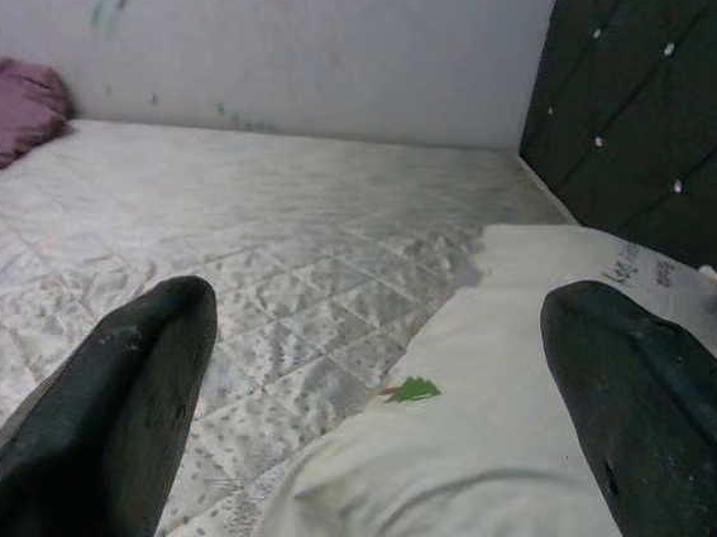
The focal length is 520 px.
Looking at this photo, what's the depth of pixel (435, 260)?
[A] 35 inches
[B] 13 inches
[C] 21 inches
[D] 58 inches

A

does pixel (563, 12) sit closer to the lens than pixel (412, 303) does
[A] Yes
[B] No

B

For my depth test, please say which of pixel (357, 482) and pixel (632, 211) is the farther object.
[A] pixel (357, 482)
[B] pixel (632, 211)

B

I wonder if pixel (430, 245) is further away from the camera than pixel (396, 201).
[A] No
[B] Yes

A

